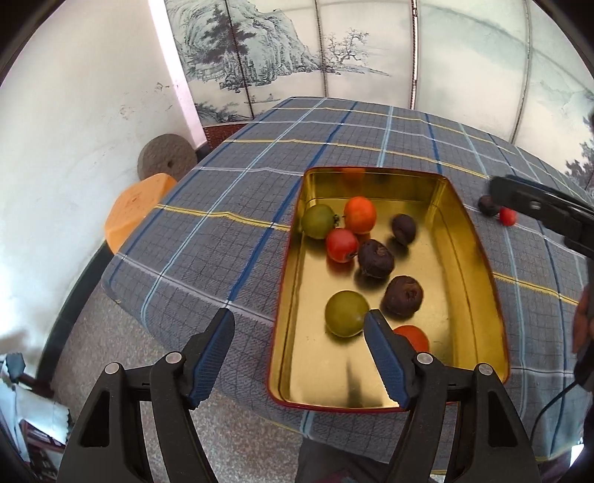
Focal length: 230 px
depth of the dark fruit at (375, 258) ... 0.192 m
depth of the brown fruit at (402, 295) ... 0.172 m
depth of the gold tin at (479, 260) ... 0.159 m
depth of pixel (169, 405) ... 0.048 m
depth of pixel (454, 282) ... 0.192 m
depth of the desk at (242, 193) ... 0.311 m
